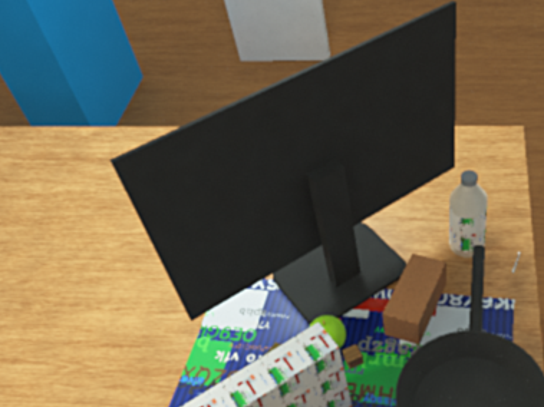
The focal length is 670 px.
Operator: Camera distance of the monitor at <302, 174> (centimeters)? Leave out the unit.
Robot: 106
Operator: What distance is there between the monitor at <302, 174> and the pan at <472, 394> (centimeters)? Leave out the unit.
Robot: 45
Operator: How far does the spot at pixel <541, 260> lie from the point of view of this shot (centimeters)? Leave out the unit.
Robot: 201
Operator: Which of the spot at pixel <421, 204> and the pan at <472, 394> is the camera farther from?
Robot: spot at pixel <421, 204>
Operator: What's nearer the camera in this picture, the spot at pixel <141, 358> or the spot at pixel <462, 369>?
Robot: spot at pixel <462, 369>
